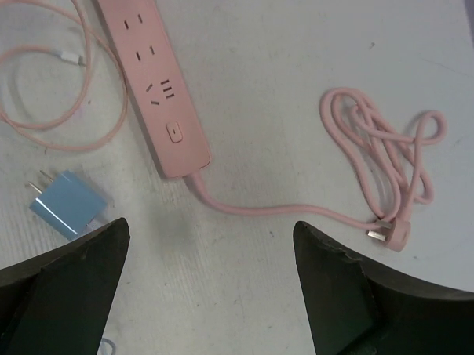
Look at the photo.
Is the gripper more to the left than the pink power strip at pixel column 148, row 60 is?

No

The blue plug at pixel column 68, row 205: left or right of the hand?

left

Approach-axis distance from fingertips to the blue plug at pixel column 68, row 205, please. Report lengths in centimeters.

6.3

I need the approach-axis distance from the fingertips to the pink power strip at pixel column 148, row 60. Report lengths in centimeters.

17.0

